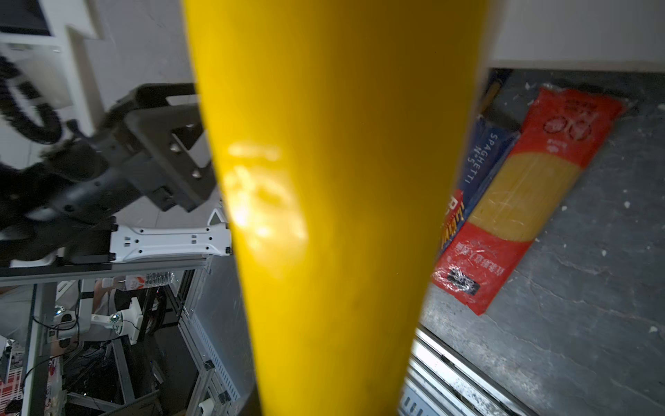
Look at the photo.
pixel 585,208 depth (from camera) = 11 inches
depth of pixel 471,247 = 13 inches
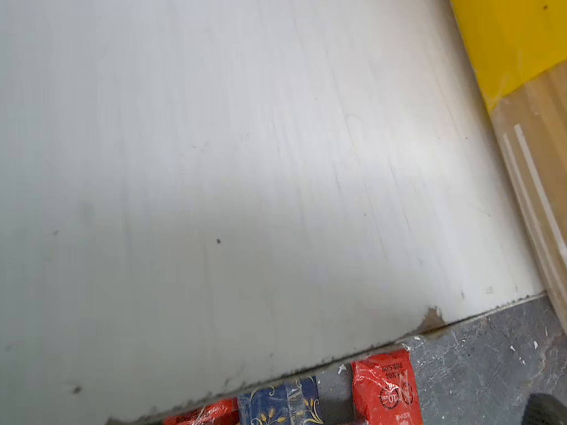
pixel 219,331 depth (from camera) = 3 inches
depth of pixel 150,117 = 4 inches
